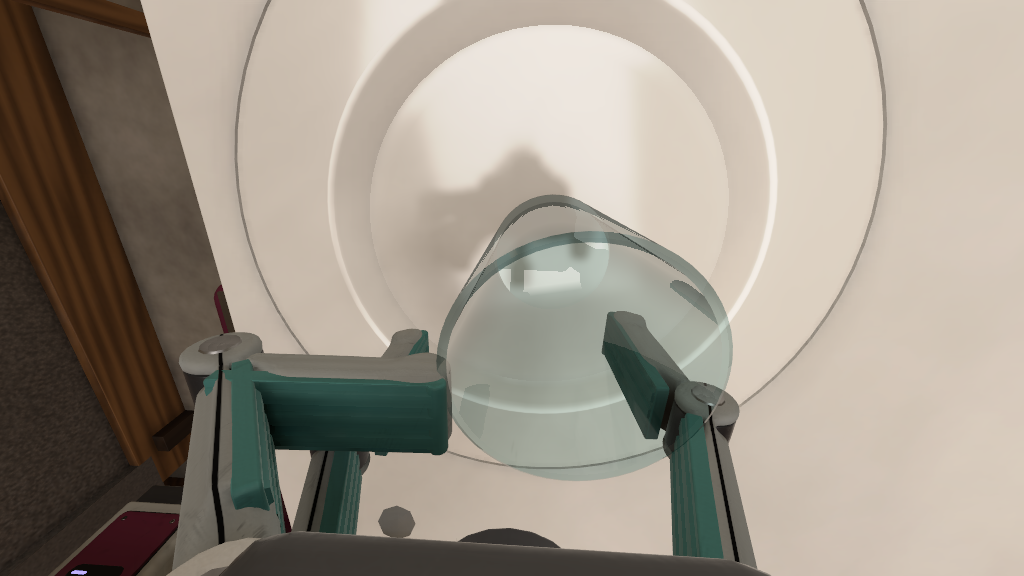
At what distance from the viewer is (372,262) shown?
0.203 metres

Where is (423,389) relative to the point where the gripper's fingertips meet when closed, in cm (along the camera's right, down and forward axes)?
(-1.9, 0.0, -5.8)

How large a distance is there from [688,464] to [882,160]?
18.2cm

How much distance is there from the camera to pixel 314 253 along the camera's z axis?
193 mm

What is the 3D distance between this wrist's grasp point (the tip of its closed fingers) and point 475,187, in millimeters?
94

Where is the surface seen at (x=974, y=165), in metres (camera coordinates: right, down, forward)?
(0.228, -0.060, 0.179)

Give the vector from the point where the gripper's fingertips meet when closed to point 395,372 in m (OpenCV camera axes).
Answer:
(-0.025, -0.003, -0.057)

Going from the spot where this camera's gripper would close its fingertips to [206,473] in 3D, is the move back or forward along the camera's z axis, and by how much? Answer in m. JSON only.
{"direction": "back", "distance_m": 0.077}

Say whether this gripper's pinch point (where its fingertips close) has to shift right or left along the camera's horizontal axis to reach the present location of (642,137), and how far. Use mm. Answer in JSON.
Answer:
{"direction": "right", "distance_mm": 62}

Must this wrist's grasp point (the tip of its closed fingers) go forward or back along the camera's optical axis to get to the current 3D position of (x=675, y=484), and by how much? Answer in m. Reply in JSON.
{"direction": "back", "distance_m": 0.047}

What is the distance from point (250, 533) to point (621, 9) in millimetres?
200

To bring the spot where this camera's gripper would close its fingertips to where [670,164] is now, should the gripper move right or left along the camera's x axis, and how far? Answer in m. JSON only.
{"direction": "right", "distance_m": 0.077}

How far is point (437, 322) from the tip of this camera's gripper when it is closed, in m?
0.099

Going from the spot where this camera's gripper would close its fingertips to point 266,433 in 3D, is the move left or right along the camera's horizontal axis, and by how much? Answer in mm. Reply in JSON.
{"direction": "left", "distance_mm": 46}

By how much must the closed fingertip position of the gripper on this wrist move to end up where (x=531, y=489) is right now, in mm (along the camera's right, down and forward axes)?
(13, 132, 144)

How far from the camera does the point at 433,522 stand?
29.3 centimetres

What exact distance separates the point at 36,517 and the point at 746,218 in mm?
1556

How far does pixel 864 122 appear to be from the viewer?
0.158 metres

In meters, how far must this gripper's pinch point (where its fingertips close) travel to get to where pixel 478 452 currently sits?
0.142

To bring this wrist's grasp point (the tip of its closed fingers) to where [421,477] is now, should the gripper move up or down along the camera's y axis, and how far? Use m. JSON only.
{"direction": "down", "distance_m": 0.123}
